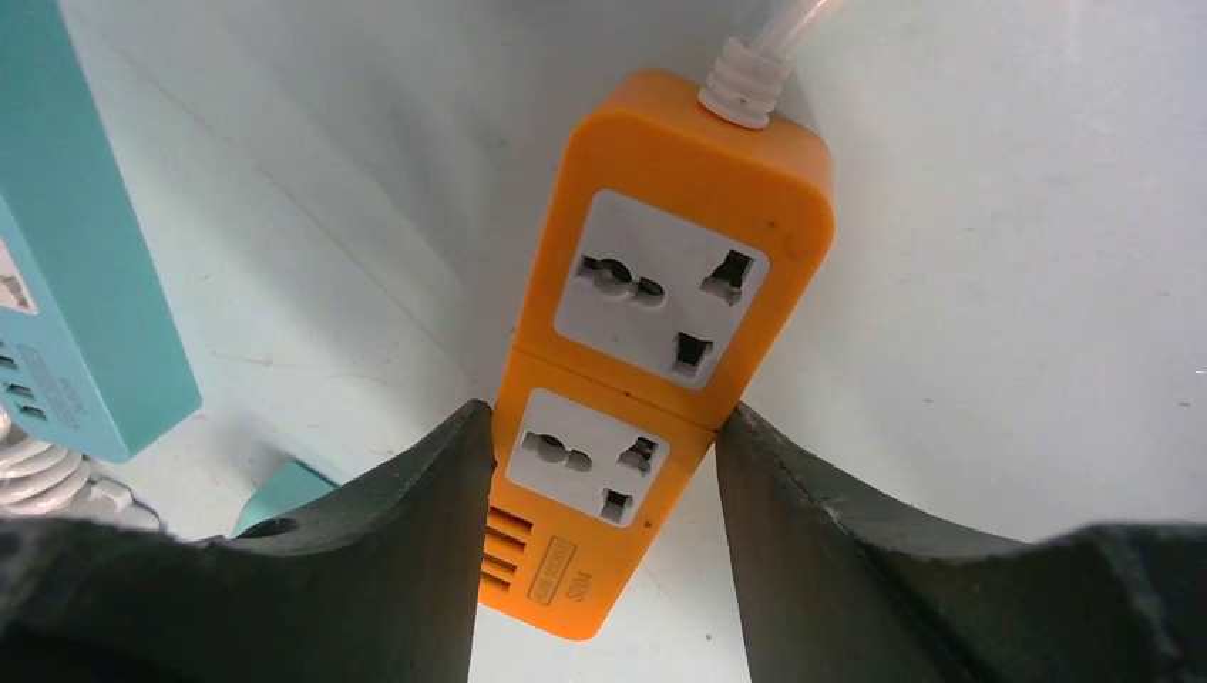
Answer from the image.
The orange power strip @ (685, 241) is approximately 0.05 meters in width.
